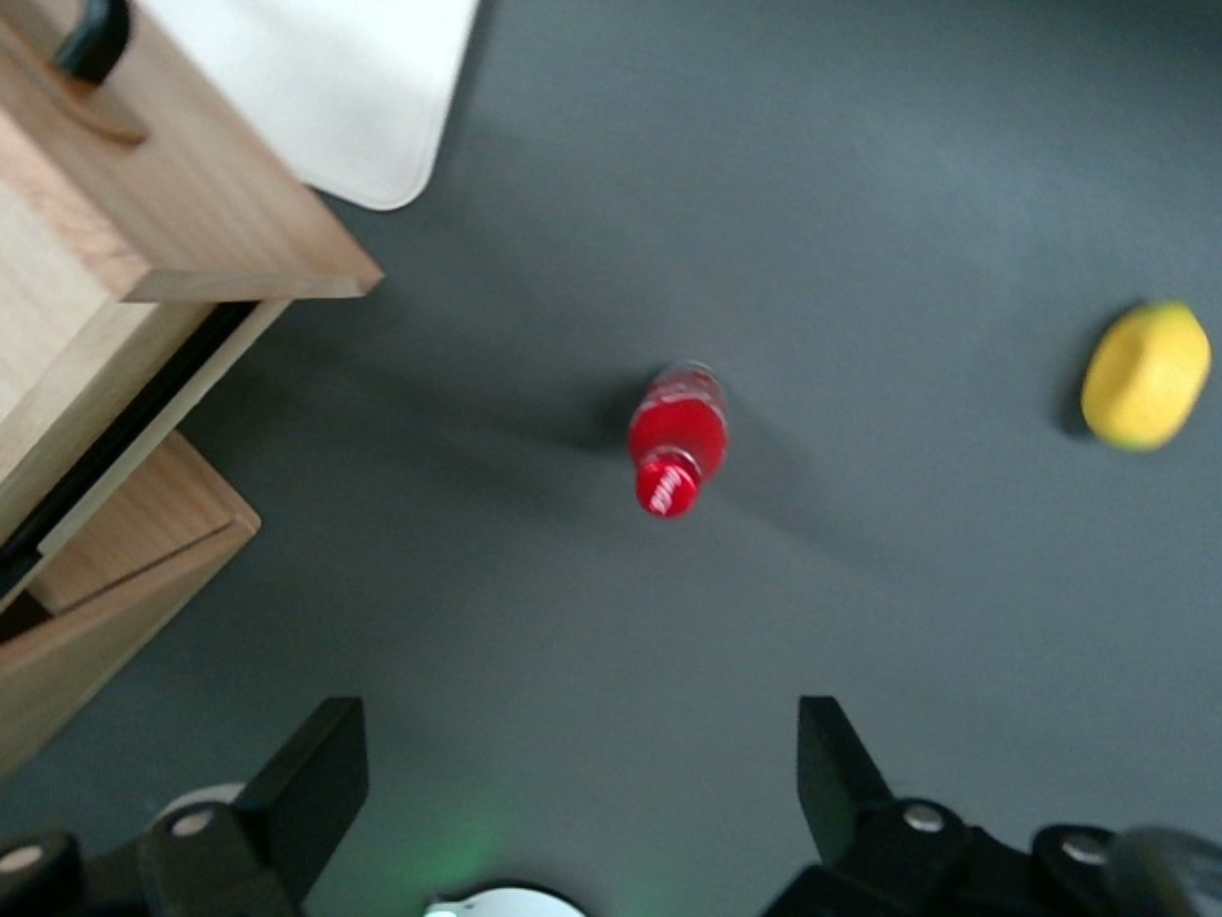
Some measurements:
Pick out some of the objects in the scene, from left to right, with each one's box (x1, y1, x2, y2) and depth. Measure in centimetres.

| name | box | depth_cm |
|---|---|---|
| wooden drawer cabinet | [0, 0, 380, 770] | 21.2 |
| white tray | [141, 0, 477, 210] | 47.3 |
| red bottle | [628, 363, 727, 518] | 36.2 |
| yellow lemon | [1081, 300, 1211, 451] | 41.2 |

